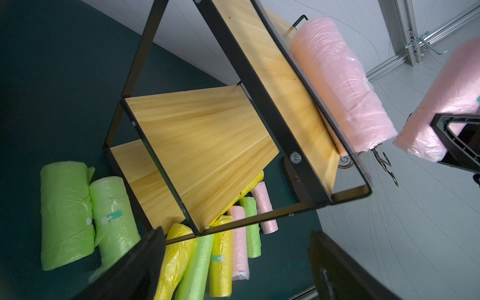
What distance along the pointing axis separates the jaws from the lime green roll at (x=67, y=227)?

approximately 9.4 centimetres

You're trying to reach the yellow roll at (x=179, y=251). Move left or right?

left

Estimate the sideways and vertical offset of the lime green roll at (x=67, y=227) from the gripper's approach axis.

left 23.2 centimetres, down 10.9 centimetres

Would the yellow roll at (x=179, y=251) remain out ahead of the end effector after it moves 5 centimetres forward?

yes

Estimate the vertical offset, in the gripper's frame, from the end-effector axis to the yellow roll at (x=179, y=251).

down 20.8 centimetres

